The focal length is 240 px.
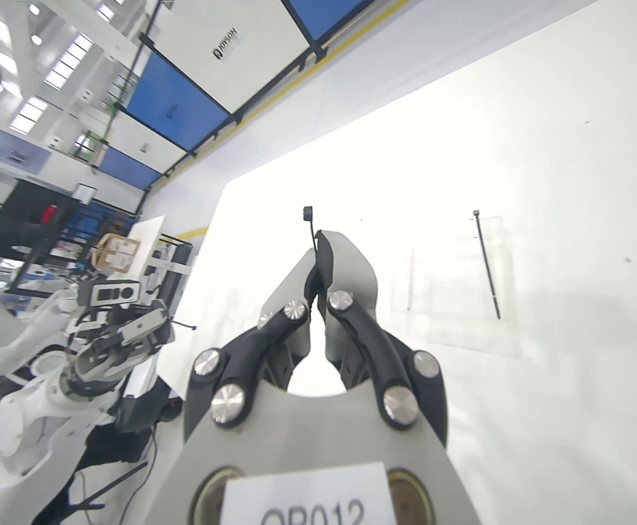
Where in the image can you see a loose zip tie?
(488,266)

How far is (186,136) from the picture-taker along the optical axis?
127.41 inches

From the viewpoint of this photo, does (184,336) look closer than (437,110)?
No

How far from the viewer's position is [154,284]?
262.3 cm

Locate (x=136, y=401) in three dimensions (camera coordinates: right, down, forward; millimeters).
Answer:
(-1119, 908, 1307)

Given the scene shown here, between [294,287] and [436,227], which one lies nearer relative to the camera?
[294,287]

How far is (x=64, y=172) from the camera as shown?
3.461 metres

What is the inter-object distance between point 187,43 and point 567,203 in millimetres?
3048

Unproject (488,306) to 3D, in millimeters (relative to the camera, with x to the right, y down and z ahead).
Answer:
(155, 53, 210)

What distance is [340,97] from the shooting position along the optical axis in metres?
1.649

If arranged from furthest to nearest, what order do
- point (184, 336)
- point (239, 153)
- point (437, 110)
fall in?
point (239, 153) → point (184, 336) → point (437, 110)

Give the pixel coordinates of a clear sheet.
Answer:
(448,298)

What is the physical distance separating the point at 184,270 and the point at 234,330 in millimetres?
1411

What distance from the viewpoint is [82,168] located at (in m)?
3.636

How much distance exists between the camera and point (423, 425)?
2.14 inches

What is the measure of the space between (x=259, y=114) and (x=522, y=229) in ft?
9.183

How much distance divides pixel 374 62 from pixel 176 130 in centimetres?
292.3

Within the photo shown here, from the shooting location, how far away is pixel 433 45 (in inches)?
50.00

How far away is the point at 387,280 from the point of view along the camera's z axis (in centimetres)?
28.1
